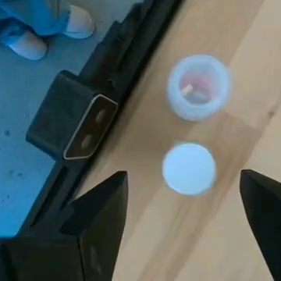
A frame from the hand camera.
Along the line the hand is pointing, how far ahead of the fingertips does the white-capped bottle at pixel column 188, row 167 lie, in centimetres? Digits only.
2.1
